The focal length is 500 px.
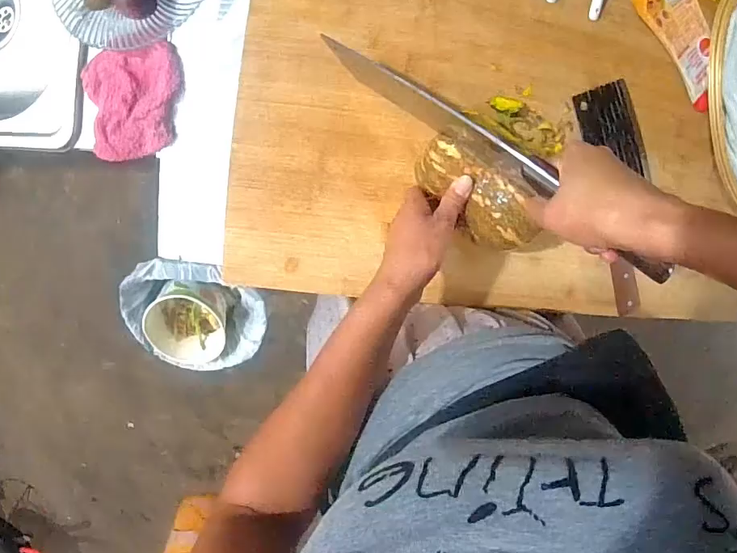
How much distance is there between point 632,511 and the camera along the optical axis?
16.5 cm

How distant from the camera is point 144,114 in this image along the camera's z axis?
0.484 meters

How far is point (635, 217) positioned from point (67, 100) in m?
0.580

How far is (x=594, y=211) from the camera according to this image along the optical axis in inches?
10.82

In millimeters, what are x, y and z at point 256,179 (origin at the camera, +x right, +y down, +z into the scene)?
(-118, -101, 509)

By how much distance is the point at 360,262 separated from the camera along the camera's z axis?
544mm

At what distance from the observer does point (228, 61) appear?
471mm

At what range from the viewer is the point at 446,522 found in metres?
0.182

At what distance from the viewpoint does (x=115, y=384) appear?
144.1 cm

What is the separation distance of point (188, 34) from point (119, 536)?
1.944 metres

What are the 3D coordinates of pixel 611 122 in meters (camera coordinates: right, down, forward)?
(0.284, -0.175, 0.509)

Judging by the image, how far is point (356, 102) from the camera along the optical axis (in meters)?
0.484

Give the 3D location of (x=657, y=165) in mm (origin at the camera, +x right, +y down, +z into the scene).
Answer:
(365, -134, 541)

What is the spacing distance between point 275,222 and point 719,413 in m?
2.232

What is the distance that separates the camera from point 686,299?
0.612 metres

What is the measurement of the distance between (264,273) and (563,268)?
35.4cm

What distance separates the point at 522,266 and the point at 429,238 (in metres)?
0.214

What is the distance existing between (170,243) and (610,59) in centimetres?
55.8
